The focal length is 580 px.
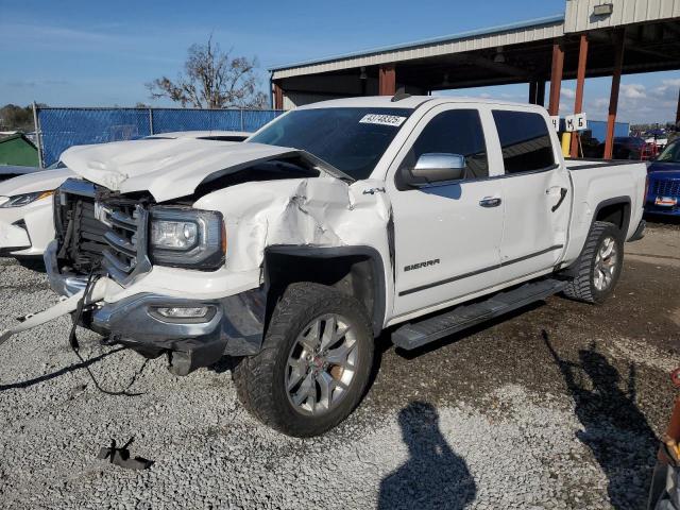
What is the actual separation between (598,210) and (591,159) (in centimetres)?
143

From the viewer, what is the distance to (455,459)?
10.3 feet

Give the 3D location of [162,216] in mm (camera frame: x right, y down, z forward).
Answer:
(-864, -188, 2824)

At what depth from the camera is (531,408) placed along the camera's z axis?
3715mm

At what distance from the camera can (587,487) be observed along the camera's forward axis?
115 inches

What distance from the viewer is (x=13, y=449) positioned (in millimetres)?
3148

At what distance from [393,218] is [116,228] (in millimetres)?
1582

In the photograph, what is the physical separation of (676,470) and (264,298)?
6.06ft

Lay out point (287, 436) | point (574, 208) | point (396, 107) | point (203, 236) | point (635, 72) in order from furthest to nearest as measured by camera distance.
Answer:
point (635, 72), point (574, 208), point (396, 107), point (287, 436), point (203, 236)

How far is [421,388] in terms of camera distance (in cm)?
397

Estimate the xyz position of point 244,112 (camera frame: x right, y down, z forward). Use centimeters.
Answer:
(-293, -441, 1795)

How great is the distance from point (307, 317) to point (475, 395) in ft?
4.84

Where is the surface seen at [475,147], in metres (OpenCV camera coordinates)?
(1.01, -0.80, 4.33)

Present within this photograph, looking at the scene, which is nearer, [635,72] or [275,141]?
[275,141]

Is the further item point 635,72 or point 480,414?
point 635,72

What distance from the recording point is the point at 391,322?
375cm

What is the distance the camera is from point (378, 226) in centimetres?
338

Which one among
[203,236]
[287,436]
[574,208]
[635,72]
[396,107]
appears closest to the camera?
[203,236]

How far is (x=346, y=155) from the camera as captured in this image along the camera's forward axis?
385cm

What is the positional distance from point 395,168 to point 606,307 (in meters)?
3.49

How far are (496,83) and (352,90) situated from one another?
26.9 ft

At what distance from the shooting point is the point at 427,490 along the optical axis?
113 inches

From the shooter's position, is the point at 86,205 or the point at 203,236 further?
the point at 86,205
